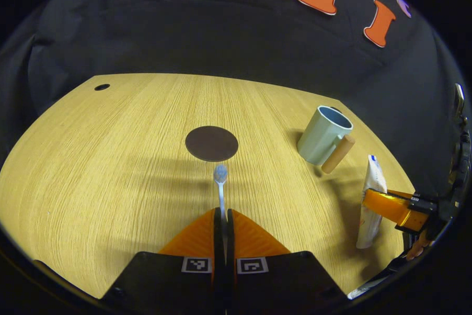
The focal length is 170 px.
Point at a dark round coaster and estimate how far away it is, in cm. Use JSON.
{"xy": [213, 145], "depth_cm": 27.8}
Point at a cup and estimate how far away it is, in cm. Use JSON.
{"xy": [331, 125], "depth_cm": 21.9}
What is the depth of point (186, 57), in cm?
47.0
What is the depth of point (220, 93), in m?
0.45
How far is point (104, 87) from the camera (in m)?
0.41
